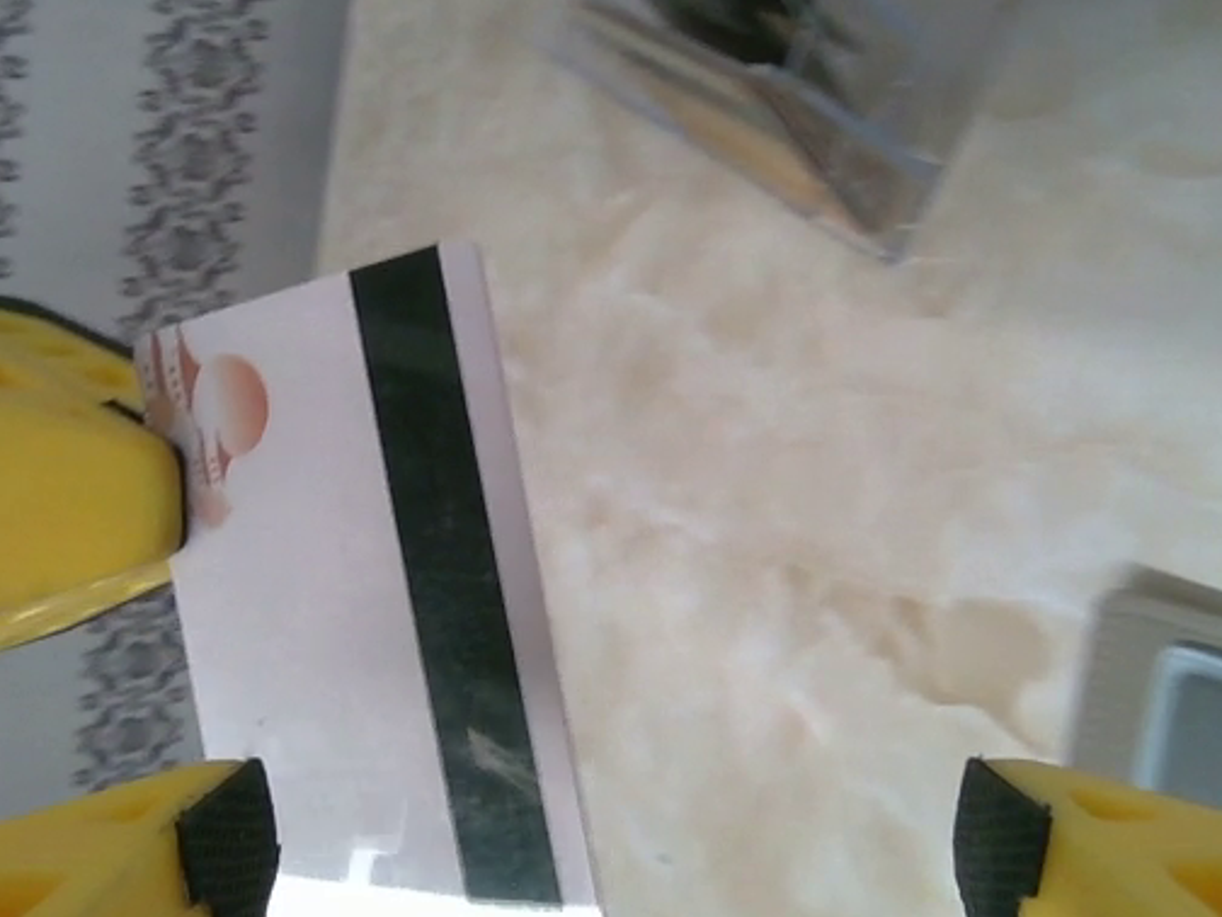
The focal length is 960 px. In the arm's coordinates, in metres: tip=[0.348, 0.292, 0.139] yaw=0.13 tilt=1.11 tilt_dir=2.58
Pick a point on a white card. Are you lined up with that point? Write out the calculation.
White card: pixel (393, 656)
Going straight down, the gripper lands at: (1208, 721)
Offset right in the image ≈ -0.025 m
Offset up in the image ≈ 0.013 m
Image right, in the arm's axes = (cos(yaw), sin(yaw)) = (cos(0.13), sin(0.13)) = (0.992, 0.130)
Image up, in the arm's axes = (-sin(yaw), cos(yaw)) = (-0.130, 0.992)
Move = offset right * image right + offset up * image up = -0.025 * (0.992, 0.130) + 0.013 * (-0.130, 0.992) = (-0.026, 0.010) m
Target = tip + move = (0.348, 0.292) + (-0.026, 0.010) = (0.322, 0.302) m
Length of the move = sqrt((-0.026)^2 + 0.010^2) = 0.028 m
Lined up (within 0.02 m)? 0.028 >= 0.02, so no
